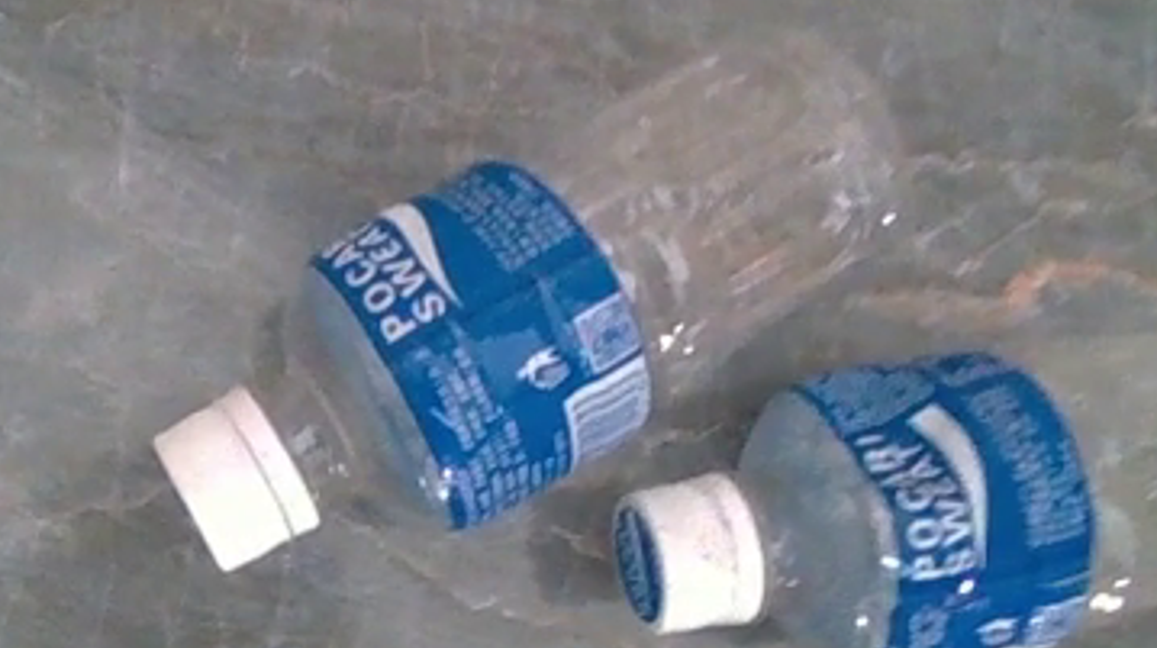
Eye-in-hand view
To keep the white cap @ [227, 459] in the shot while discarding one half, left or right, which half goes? right
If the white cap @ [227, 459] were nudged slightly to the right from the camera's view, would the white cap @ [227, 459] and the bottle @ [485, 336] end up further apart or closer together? closer together
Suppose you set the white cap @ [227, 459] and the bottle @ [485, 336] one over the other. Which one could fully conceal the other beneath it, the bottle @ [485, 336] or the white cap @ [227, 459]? the bottle
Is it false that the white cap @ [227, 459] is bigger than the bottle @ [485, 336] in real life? yes
